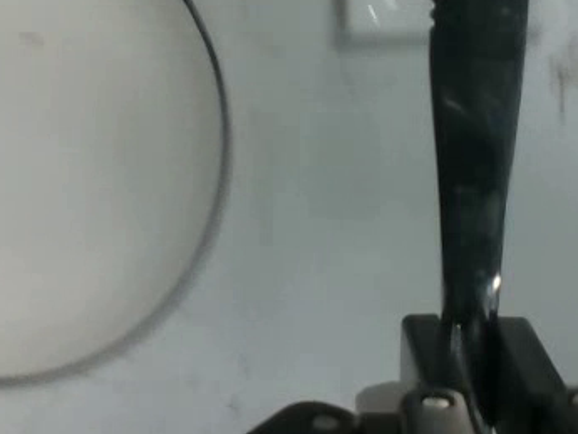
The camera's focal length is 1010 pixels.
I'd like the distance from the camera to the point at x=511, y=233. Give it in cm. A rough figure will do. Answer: 38 centimeters
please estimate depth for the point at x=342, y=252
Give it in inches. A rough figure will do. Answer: 15 inches
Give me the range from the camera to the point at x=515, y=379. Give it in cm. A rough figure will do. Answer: 16 centimeters
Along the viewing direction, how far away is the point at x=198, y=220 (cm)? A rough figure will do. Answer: 38 centimeters
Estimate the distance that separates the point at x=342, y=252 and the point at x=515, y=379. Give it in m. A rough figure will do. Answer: 0.23 meters
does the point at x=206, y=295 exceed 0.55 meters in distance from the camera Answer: no
